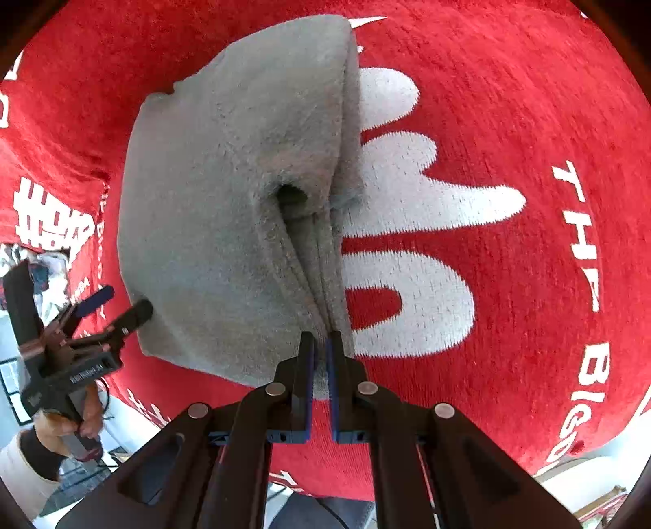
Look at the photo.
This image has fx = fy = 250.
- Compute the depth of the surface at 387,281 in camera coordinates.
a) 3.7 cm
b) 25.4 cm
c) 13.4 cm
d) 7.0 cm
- c)
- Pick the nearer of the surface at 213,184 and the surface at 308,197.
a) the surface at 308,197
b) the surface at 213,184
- a)
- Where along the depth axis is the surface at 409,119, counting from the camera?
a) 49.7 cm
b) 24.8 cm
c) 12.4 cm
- c)
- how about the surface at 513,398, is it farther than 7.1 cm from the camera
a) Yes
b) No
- a)
